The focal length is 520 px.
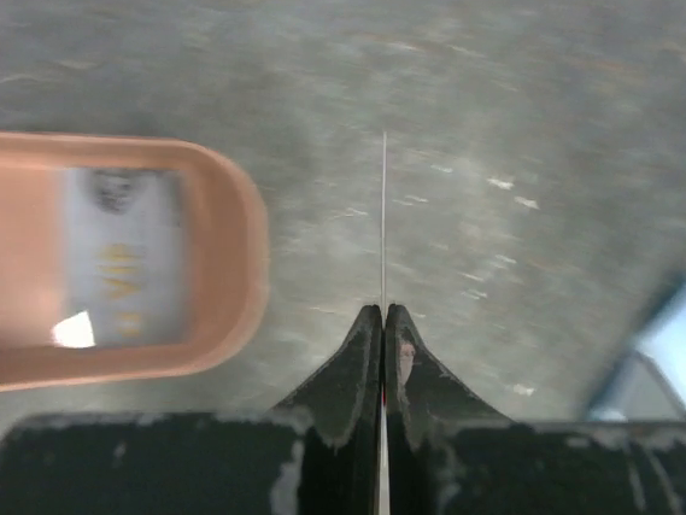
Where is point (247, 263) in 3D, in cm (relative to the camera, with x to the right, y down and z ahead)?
(-4.5, 0.3, 25.6)

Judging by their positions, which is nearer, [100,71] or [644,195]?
[100,71]

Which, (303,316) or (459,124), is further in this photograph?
(459,124)

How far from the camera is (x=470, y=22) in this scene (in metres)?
0.326

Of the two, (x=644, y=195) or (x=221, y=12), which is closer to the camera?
(x=221, y=12)

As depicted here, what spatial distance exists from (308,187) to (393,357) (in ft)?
0.666

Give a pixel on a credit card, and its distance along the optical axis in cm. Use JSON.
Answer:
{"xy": [383, 211], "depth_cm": 31.0}

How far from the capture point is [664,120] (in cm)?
39.0

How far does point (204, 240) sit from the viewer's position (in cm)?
26.9

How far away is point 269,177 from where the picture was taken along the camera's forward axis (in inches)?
11.26

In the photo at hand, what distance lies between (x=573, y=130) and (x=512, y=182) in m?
0.066

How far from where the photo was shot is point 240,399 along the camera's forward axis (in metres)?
0.285

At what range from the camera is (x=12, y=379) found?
0.225m

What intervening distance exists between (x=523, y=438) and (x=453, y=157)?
30.8 cm

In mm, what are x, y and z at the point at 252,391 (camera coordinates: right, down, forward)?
(-48, 72, 287)

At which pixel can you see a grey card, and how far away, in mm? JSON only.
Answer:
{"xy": [122, 253], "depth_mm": 259}

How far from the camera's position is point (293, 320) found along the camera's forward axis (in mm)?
294

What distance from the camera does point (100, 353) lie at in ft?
0.828

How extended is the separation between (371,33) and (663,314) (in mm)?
306
